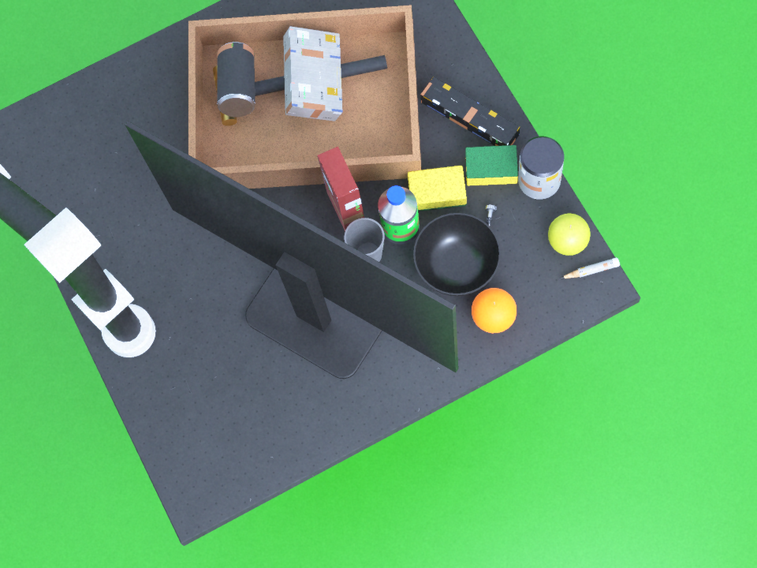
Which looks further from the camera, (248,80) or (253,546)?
(253,546)

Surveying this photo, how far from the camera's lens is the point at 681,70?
3.325 m

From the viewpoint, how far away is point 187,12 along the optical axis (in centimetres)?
346.0

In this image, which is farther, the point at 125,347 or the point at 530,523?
the point at 530,523

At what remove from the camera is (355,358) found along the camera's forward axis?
237.1 cm

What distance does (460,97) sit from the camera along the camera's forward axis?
2.481 metres

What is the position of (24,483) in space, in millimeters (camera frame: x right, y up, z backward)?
(-783, -443, -3116)

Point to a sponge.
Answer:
(491,165)

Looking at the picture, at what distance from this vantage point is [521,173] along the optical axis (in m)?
2.389

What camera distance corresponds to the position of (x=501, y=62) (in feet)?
11.030

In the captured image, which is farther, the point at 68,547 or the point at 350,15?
the point at 68,547

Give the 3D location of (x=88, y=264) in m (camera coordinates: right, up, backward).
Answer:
(-0.393, 0.026, -1.910)

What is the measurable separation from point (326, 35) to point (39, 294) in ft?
3.638

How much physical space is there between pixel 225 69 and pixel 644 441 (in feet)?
4.112

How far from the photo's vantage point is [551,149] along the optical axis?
235.9cm

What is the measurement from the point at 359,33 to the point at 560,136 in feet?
2.847

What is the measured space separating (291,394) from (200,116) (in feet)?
1.756

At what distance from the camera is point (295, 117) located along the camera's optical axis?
2526 millimetres

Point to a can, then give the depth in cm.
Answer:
[236,79], 245.8 cm
